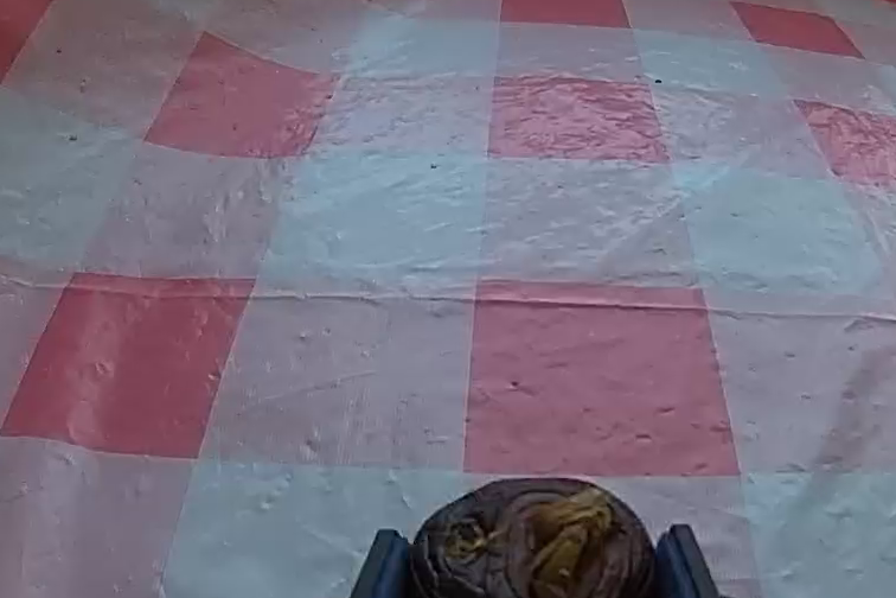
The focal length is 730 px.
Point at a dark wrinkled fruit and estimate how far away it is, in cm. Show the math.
Location: (530, 578)
Edge pixels: (414, 589), (652, 589)
Apparent span = 652 - 414 = 238 px
True span ≈ 3.7 cm
Depth = focal length · true span / apparent span = 730 · 3.7 / 238 = 11.3 cm
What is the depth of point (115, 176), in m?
0.19
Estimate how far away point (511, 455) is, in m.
0.15
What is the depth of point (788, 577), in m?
0.13
